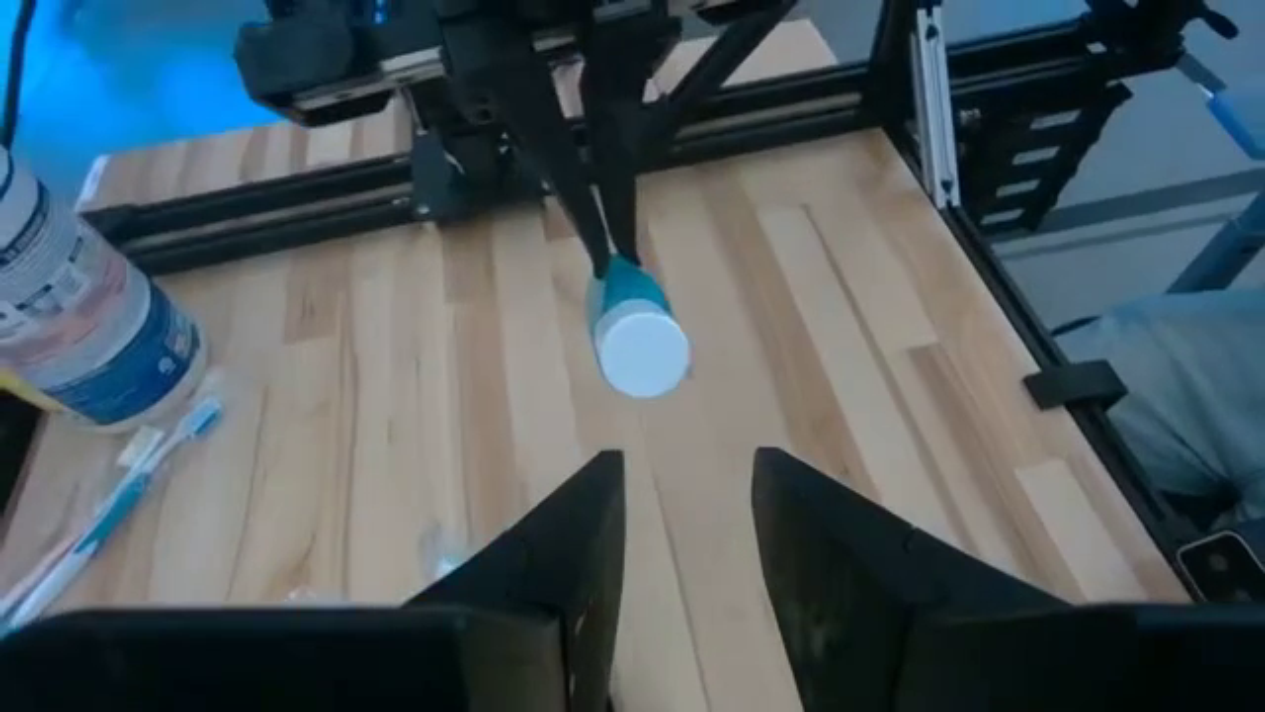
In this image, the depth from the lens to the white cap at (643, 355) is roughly 16 centimeters.
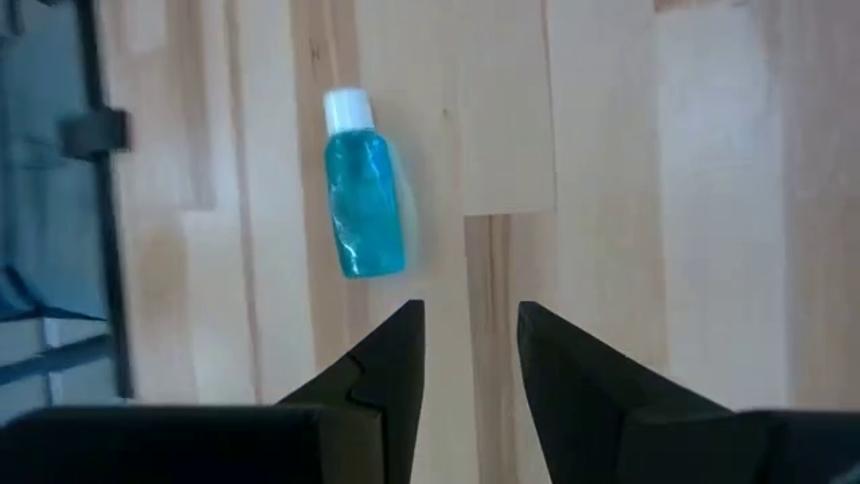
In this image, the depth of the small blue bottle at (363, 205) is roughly 21 centimeters.
